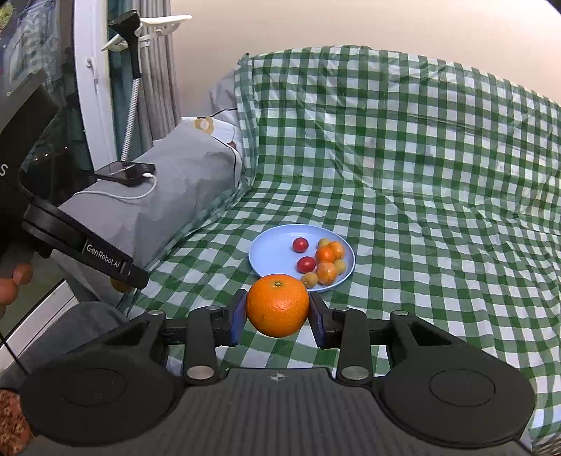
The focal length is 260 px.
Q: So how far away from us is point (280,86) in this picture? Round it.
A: The depth is 0.70 m.
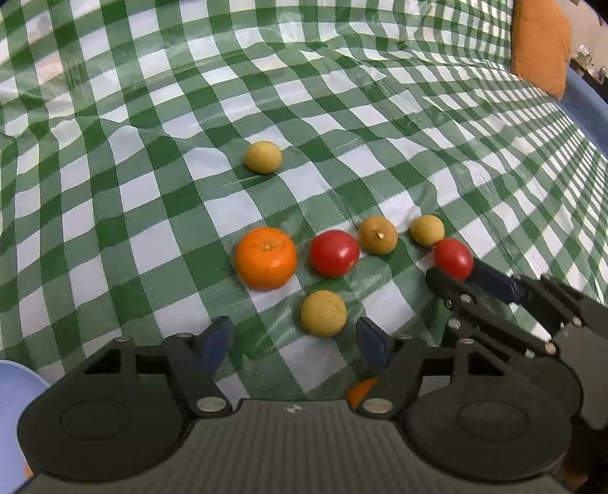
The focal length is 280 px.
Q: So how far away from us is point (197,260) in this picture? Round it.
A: The depth is 0.18 m.
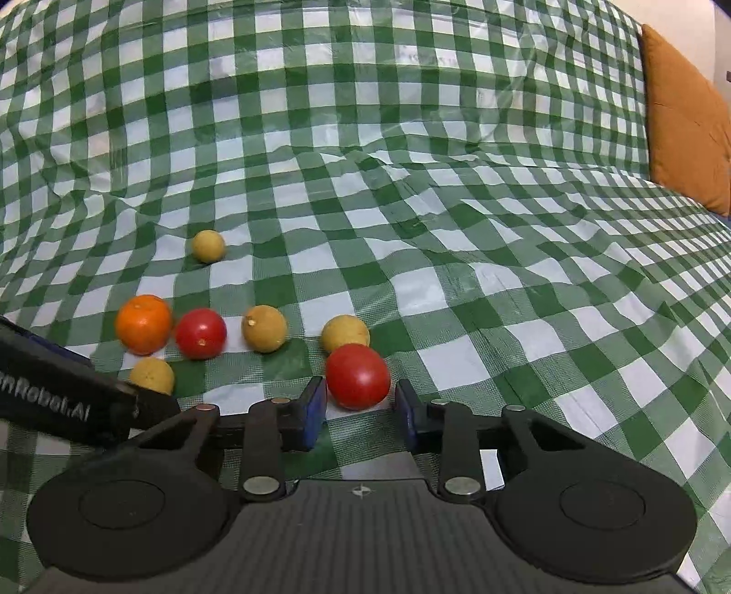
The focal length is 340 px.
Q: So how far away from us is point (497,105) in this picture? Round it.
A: The depth is 0.42 m.
